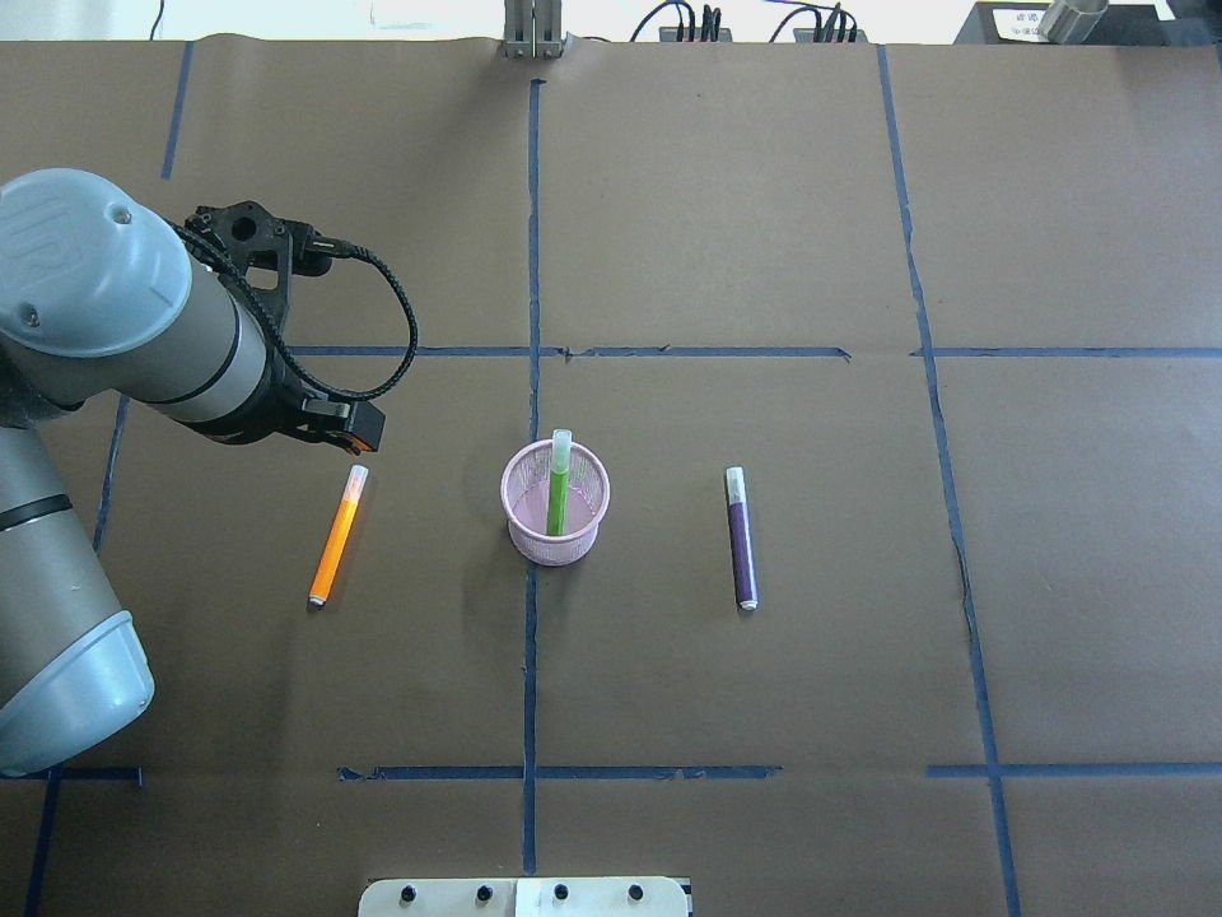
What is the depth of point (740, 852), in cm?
73.4
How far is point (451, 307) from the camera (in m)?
0.913
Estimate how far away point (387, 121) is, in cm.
99.5
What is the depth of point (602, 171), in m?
0.980
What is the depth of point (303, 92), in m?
1.016
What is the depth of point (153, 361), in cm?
40.7
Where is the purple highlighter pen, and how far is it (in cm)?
(736, 478), 85.3 cm
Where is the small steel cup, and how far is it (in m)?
(1066, 22), 1.076 m
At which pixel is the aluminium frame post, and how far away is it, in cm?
(532, 29), 99.2 cm
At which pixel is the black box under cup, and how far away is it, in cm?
(1124, 23), 110.8 cm
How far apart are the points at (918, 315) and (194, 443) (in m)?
0.737
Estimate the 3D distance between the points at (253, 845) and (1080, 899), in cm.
68.0
